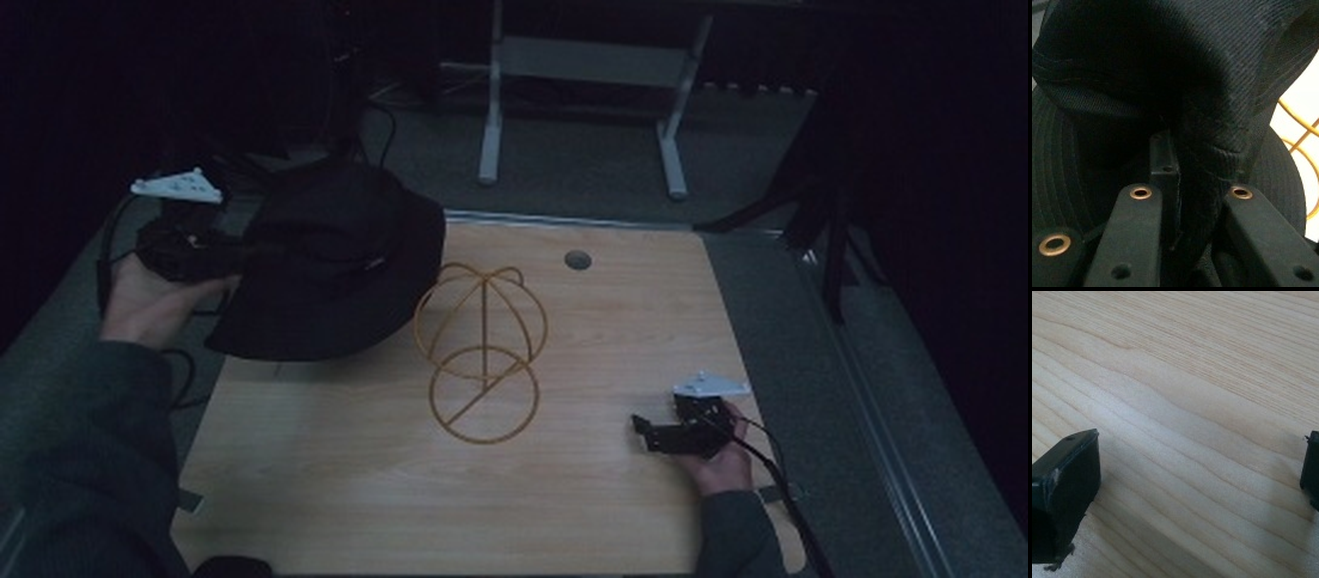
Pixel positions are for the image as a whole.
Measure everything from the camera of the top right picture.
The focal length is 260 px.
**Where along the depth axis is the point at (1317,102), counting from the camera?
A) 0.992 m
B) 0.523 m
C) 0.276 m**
B

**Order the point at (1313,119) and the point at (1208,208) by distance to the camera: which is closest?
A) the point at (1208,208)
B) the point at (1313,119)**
A

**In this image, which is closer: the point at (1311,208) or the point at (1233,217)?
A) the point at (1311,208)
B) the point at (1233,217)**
B

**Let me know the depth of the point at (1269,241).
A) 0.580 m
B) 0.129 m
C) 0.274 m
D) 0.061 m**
D

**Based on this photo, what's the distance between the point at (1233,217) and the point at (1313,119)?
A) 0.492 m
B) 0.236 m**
A

